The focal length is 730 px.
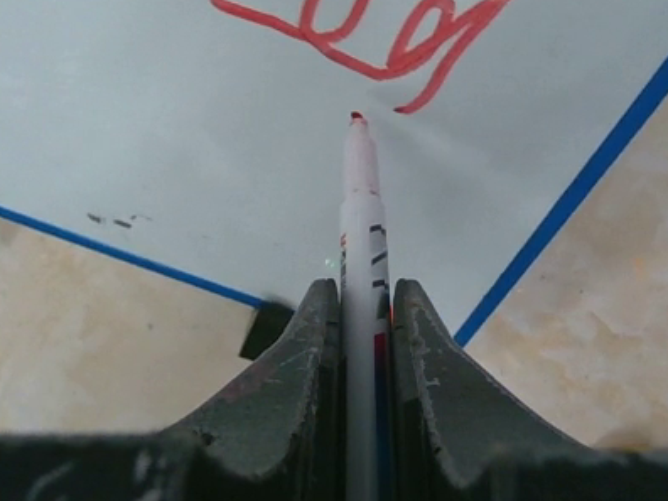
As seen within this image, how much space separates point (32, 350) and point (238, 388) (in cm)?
26.1

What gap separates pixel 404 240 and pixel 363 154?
0.073 m

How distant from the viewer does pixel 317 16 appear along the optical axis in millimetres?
181

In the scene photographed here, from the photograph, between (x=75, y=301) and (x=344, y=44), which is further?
(x=75, y=301)

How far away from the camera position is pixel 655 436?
32.1cm

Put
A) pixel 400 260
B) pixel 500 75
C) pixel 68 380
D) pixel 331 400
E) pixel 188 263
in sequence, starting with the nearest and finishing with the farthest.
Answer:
pixel 331 400 → pixel 500 75 → pixel 400 260 → pixel 188 263 → pixel 68 380

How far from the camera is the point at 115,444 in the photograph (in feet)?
0.115

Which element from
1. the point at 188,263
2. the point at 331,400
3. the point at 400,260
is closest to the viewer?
the point at 331,400

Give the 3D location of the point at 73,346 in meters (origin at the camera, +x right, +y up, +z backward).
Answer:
(-0.109, -0.040, -0.321)

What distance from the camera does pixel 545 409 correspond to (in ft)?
1.049

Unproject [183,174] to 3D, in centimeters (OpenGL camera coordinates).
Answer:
(-5.1, 2.6, -25.4)

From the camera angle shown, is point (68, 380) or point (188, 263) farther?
point (68, 380)

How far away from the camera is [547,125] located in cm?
18.6

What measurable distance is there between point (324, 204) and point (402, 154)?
0.135ft

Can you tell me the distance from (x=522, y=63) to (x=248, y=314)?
0.181 meters

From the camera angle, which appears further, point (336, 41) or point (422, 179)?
point (422, 179)

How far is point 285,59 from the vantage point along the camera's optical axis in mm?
197

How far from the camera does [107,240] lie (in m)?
0.304

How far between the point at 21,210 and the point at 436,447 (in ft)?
0.900

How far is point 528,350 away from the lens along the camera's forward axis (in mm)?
315

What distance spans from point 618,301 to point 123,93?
0.217m

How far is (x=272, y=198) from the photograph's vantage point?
0.249 metres

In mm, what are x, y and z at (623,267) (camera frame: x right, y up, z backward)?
(126, -7, -308)
